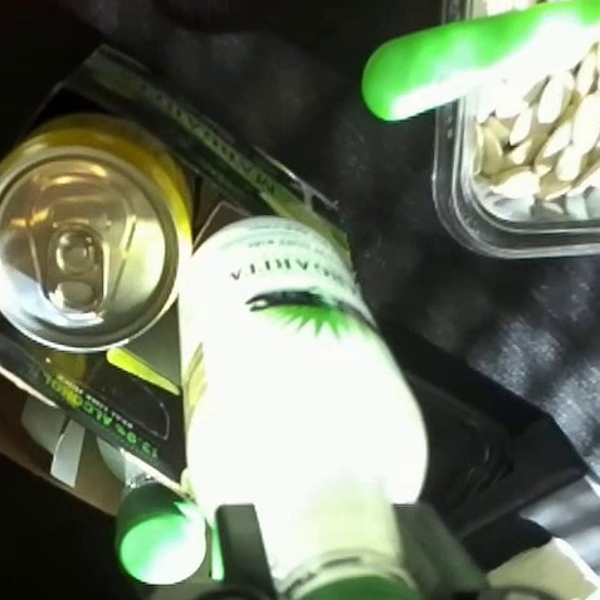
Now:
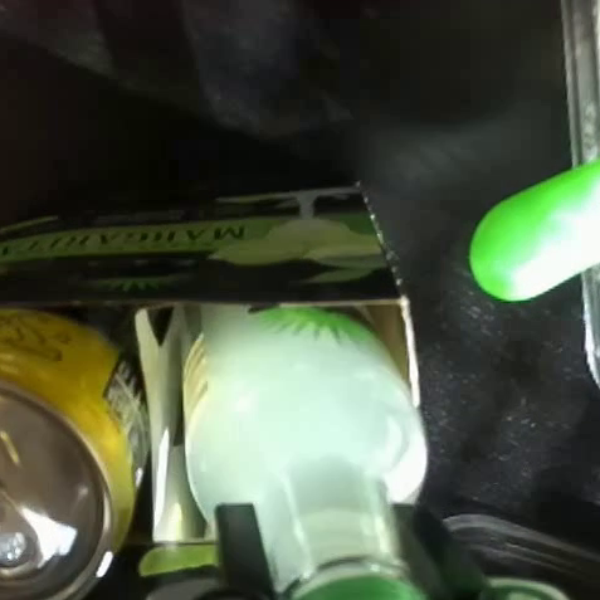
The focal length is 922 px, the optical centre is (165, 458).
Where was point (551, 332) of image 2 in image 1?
[408, 186]
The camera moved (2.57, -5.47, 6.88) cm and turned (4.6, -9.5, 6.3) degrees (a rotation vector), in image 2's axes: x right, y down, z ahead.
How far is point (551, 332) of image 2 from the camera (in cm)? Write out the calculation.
In image 1: (408, 186)
Lens distortion: small
Corrected for the turn = (408, 186) rotated by (-4.6, 9.5, -6.3) degrees = (544, 218)
Shift in y = 218 − 332 = -114 px
Pixels from centre = 218 − 458 = -240 px
Depth = (focal length × move down − pixels from centre × move ahead) ÷ shift = (922 × (-5.47) − (-240) × 6.88) ÷ (-114) = (-5043.34 − (-1651.2)) ÷ (-114) = -3392.14 ÷ (-114) = 29.8 cm
